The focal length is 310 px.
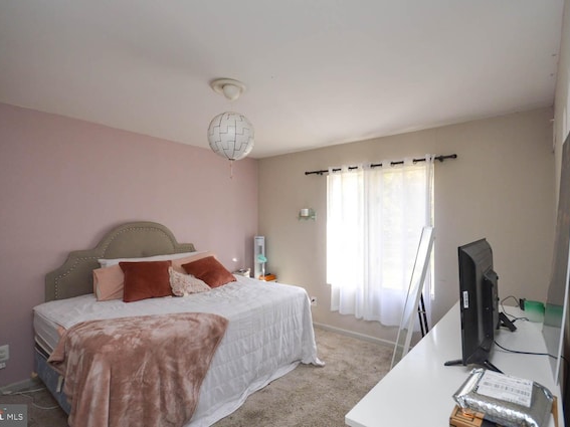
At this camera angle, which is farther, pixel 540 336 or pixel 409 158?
pixel 409 158

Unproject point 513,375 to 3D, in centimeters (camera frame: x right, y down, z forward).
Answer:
(91, 65, 125)

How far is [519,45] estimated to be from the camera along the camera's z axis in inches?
70.4

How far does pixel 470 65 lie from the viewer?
6.63 ft

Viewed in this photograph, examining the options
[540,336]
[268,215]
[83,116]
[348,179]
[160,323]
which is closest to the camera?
[540,336]

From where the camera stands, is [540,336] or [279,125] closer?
[540,336]

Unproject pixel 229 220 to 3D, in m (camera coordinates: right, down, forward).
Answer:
(-0.81, 0.10, 4.47)

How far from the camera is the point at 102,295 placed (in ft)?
8.98

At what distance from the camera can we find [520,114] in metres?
2.83

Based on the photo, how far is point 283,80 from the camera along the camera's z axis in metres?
2.21

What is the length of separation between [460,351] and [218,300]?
195 centimetres

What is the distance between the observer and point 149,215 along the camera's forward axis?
356 cm

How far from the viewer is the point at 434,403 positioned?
1034mm

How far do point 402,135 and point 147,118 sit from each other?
2.74 metres

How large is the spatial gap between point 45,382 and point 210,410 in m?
1.45

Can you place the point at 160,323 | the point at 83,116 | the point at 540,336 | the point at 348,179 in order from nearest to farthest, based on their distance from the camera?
1. the point at 540,336
2. the point at 160,323
3. the point at 83,116
4. the point at 348,179

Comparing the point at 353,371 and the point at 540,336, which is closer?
the point at 540,336

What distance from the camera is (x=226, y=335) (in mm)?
2363

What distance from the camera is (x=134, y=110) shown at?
276 cm

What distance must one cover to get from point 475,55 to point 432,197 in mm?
1631

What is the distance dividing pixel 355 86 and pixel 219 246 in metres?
2.85

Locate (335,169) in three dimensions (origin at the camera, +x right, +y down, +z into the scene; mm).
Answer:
(647, -574, 3976)

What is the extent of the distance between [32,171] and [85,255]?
91 centimetres
